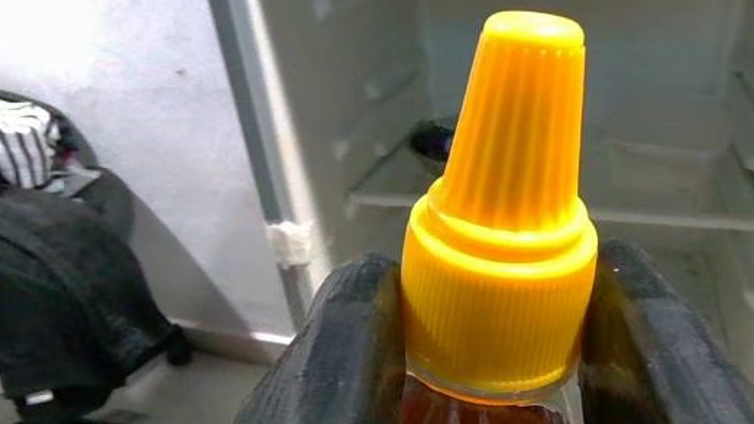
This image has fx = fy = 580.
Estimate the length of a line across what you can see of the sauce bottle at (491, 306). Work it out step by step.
Actual size ≈ 2.6 cm
Endpoints: (402, 300), (584, 313)
Apparent size = √((584 − 402)² + (313 − 300)²) = 182 px
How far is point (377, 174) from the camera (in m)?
0.614
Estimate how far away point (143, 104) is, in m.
1.024
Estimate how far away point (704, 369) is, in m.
0.063
